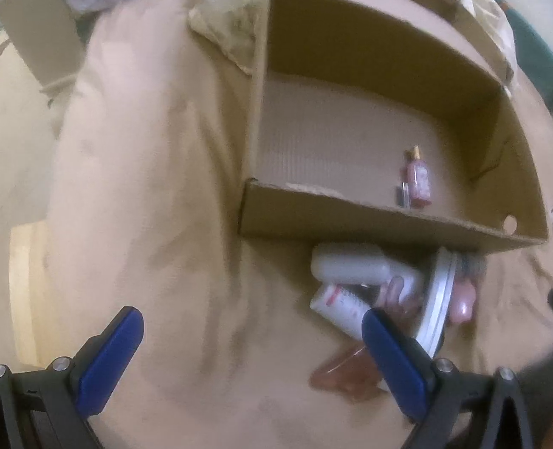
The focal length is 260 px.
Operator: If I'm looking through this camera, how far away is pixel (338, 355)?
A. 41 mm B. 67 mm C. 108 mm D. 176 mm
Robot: D. 176 mm
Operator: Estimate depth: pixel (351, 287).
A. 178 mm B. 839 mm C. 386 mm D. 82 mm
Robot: A. 178 mm
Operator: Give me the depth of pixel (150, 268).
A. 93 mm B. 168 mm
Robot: B. 168 mm
